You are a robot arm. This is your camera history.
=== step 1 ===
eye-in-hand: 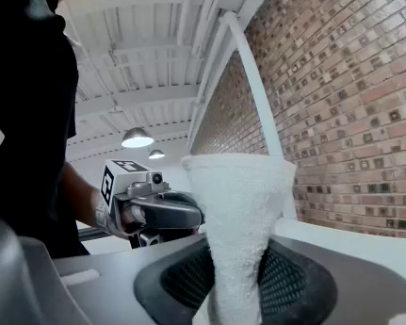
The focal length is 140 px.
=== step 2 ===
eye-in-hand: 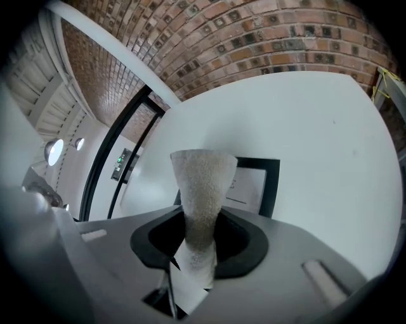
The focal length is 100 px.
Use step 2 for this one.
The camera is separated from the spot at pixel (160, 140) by 0.4 meters.
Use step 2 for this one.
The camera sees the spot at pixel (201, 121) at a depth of 0.3 meters.
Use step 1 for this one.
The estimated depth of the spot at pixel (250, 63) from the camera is 0.9 meters.
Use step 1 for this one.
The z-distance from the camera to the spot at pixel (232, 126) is 1.8 meters.
